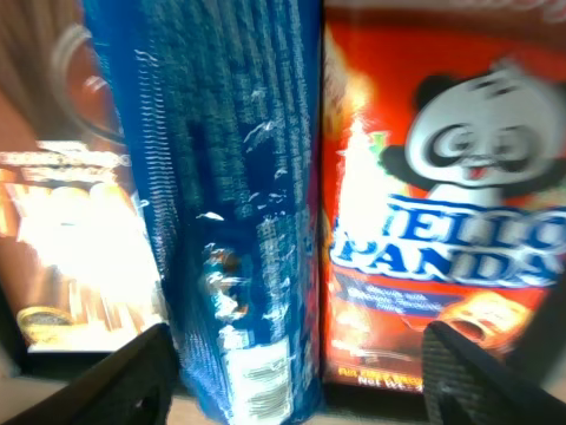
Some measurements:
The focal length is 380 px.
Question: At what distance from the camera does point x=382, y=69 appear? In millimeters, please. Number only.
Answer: 81

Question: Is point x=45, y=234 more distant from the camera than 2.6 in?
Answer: yep

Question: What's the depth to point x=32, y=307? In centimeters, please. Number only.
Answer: 14.8

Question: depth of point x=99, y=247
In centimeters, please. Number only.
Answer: 12.7

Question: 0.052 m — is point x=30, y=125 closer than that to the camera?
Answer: nope

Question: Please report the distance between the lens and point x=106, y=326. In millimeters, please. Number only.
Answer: 150

